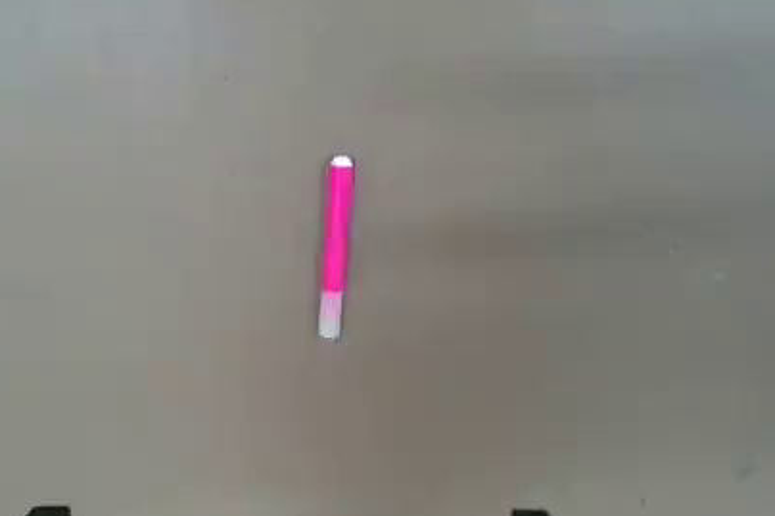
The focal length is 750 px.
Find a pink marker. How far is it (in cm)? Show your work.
Location: (338, 210)
Endpoints: (331, 339), (342, 157)
Apparent span = √((342 - 331)² + (339 - 157)²) = 182 px
Actual span ≈ 13.4 cm
Depth = focal length × actual span / apparent span = 750 × 13.4 / 182 = 55.2 cm
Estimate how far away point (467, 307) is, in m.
0.56
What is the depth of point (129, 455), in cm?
59.0
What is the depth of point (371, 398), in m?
0.58
